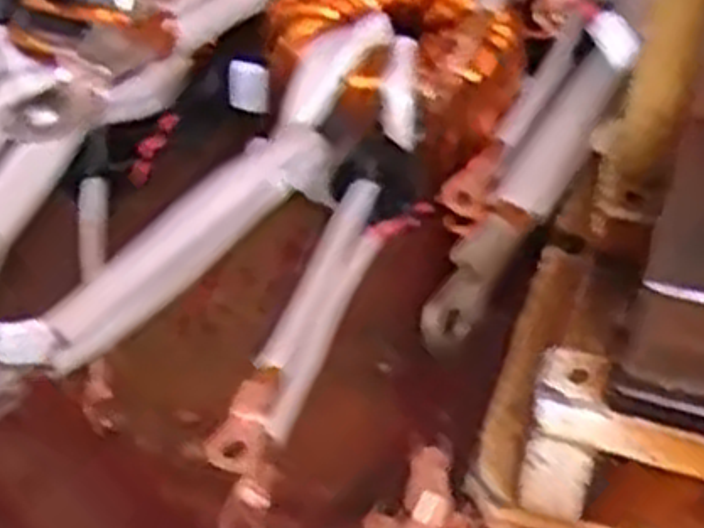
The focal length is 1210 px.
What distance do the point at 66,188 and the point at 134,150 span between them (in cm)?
2.8

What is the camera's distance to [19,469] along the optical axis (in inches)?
13.41

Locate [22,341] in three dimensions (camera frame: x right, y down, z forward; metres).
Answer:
(-0.084, 0.020, 0.307)

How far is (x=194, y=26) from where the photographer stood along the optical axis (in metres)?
0.393

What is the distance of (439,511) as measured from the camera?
32.7 centimetres

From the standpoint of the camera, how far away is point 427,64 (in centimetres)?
37.9

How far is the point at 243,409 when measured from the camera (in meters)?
0.288

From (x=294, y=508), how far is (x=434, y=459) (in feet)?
0.139

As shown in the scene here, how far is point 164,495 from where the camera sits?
34.4cm

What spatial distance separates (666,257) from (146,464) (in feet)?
0.539

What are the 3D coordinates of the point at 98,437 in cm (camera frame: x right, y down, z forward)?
(-7.4, 5.1, 35.0)

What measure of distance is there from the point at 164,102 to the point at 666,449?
0.212 m

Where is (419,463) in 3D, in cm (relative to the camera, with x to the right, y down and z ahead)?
(1.9, 5.7, 34.3)

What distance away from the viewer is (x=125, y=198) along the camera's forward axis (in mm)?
417

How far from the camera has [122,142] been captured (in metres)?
0.417

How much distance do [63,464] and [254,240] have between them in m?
0.095

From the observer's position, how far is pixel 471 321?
382 millimetres
